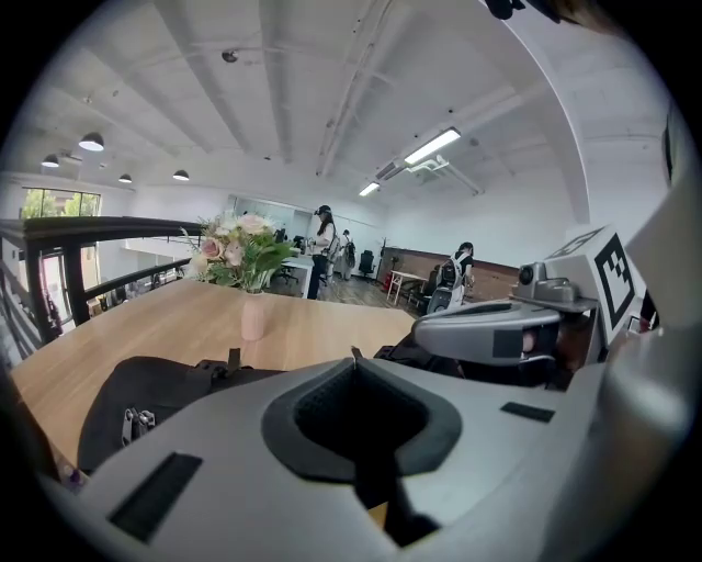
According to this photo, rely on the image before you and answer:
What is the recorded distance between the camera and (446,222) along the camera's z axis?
10.974ft

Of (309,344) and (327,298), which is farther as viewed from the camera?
(327,298)

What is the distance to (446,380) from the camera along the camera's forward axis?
2.55 inches

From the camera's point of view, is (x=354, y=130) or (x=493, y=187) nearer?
(x=493, y=187)

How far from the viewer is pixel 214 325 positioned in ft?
1.236

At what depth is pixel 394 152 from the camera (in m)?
3.060

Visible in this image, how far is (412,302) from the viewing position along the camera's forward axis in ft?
13.027

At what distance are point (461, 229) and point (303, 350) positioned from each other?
3.731 m

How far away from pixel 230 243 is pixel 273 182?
5.853m

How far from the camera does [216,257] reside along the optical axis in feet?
0.798

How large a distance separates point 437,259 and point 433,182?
6.219 ft

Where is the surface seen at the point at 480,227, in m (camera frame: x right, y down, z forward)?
(2.443, -0.981, 2.591)

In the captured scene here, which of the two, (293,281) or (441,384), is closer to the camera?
(441,384)

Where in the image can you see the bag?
[165, 384]

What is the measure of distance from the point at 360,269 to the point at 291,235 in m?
2.578

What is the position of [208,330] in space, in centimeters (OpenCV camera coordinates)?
(-37.7, 13.6, 34.8)

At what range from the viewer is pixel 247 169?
13.925ft

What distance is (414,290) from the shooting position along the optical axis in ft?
12.552
